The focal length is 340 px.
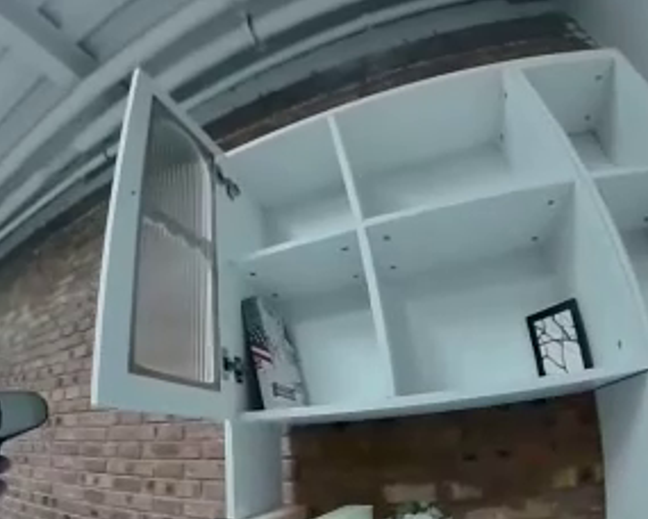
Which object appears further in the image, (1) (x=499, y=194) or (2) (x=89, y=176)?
(2) (x=89, y=176)

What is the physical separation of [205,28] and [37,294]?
1499 millimetres

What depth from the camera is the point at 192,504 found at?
2.432ft

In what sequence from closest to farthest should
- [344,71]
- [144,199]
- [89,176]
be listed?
1. [144,199]
2. [344,71]
3. [89,176]

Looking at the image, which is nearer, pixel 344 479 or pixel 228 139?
pixel 344 479

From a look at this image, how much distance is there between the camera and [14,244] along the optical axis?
1708 mm

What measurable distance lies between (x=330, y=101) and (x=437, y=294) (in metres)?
0.84

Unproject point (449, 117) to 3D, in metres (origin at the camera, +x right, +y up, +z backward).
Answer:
(0.300, 0.337, -0.843)

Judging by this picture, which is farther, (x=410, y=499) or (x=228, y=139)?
(x=228, y=139)

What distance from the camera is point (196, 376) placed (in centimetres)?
48.3

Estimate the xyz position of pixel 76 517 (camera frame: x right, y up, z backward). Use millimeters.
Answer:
(-845, -903, -774)

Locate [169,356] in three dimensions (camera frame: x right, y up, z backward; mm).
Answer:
(-215, -132, -437)

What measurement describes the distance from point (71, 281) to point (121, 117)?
775mm

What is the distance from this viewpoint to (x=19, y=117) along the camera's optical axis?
140.1 cm

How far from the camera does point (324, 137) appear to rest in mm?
840

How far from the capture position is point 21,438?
1.00 m

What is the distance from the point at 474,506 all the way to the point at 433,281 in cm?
49.9

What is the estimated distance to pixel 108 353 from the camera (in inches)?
13.12

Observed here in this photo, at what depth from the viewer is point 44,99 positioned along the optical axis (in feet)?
4.57

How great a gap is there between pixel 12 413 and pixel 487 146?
1.07 meters

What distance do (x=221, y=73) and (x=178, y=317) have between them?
3.854 ft

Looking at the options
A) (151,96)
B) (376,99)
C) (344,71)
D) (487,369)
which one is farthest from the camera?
(344,71)

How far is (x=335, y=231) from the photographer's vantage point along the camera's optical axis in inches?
25.88
